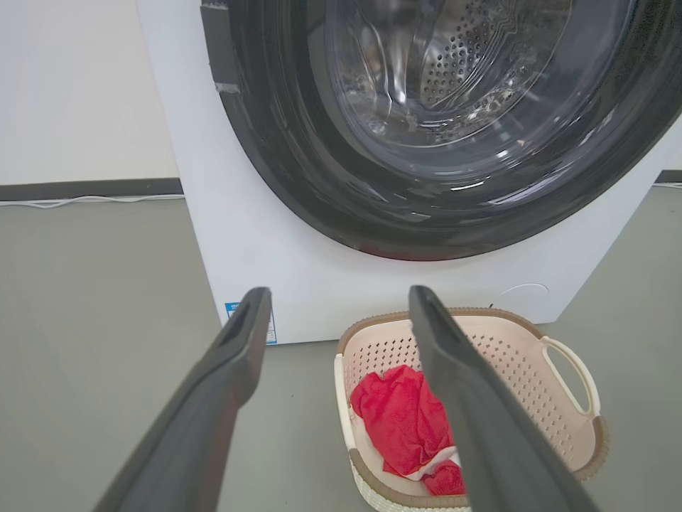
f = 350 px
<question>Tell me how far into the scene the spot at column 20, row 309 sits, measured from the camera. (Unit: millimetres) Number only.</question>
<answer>720</answer>
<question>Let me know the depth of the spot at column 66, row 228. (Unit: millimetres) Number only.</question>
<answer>948</answer>
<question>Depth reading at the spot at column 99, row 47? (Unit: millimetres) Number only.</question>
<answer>874</answer>
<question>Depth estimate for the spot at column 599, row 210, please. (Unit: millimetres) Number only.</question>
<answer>492</answer>
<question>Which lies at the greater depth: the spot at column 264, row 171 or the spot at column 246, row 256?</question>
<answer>spot at column 246, row 256</answer>
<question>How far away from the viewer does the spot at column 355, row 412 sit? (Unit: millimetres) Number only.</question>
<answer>547</answer>
